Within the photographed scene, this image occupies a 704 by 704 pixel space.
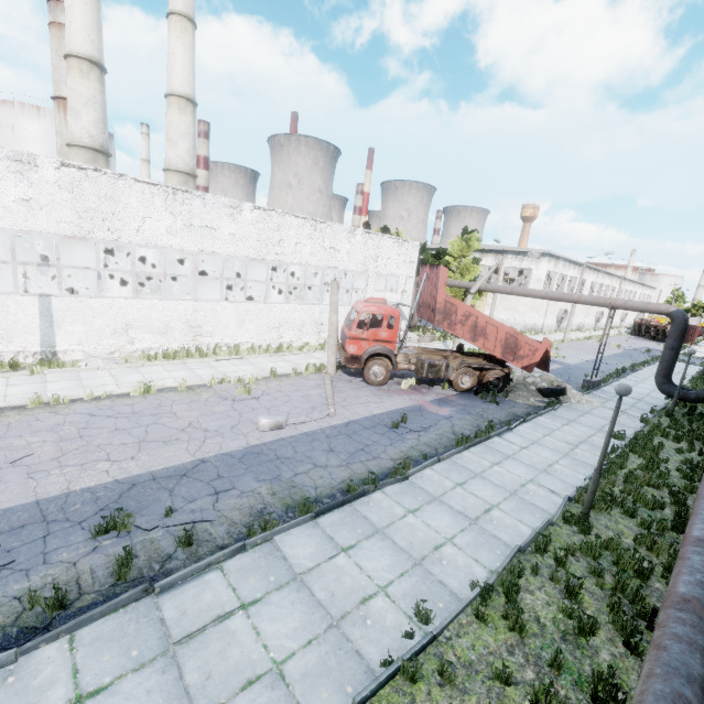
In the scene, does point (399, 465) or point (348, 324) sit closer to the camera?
point (399, 465)

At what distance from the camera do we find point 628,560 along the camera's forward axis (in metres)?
6.90

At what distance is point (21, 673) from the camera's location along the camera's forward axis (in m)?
4.25

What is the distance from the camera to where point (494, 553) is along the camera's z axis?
23.3 ft

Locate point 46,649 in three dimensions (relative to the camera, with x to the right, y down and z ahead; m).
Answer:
(-3.92, 3.82, 4.52)

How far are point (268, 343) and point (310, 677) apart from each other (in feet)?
59.2

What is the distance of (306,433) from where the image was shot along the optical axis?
440 inches

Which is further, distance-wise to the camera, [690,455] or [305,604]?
[690,455]

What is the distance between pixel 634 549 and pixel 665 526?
2178 millimetres

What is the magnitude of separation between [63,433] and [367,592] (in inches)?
354

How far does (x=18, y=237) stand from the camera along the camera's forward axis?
2612 centimetres

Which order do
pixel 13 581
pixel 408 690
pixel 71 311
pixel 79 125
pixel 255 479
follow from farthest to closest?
pixel 79 125 > pixel 71 311 > pixel 255 479 > pixel 13 581 > pixel 408 690

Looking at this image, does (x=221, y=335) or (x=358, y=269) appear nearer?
(x=221, y=335)

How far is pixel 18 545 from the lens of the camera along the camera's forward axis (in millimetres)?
5957

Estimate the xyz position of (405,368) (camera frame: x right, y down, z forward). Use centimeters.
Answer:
(259, 79, 1691)

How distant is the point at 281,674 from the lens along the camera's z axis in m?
4.56

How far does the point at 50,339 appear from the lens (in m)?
14.6

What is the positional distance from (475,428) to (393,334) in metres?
5.34

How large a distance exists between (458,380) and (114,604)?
15077 mm

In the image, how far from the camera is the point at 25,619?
15.9ft

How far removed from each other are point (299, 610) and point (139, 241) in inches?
640

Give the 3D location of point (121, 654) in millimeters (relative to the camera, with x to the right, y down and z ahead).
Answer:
(-2980, 3920, 4564)

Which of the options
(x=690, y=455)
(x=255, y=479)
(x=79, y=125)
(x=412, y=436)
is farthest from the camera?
(x=79, y=125)
